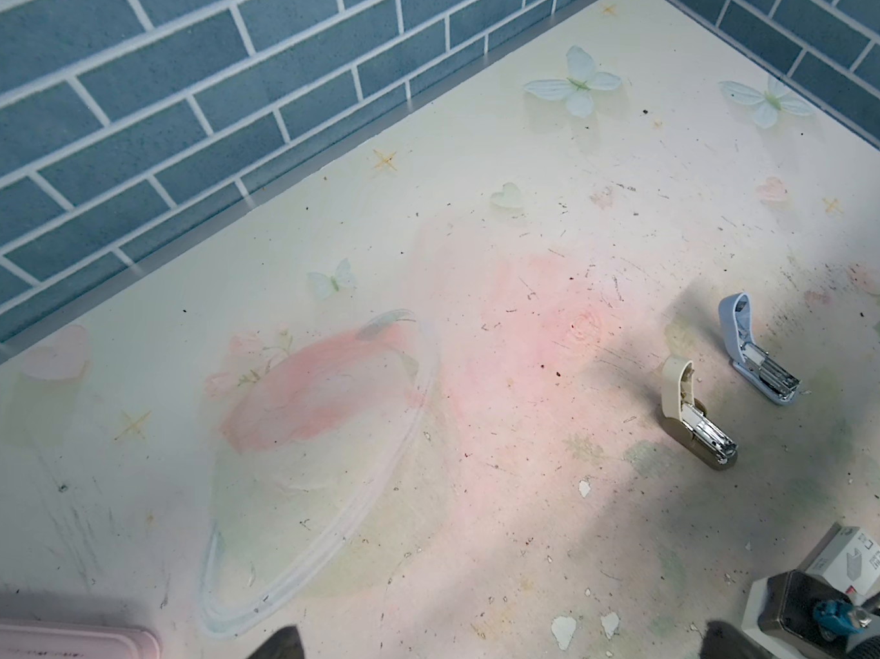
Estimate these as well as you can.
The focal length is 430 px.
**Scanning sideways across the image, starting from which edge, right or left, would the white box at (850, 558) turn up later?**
Left

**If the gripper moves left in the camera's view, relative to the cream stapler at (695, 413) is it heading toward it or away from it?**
Away from it

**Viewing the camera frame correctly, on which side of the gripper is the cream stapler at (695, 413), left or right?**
Right

